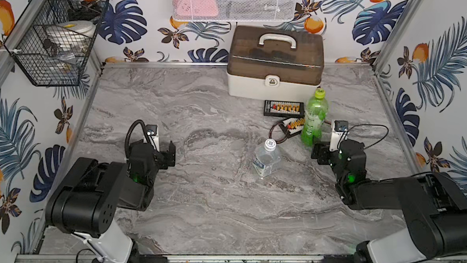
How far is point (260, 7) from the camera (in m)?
0.976
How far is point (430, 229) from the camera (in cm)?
44.8
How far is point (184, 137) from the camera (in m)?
1.021
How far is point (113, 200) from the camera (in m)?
0.505
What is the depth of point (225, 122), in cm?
106.0
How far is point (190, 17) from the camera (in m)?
0.927
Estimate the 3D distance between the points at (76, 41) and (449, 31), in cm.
109.8
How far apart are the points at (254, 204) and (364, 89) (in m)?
0.652
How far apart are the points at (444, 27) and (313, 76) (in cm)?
39.8
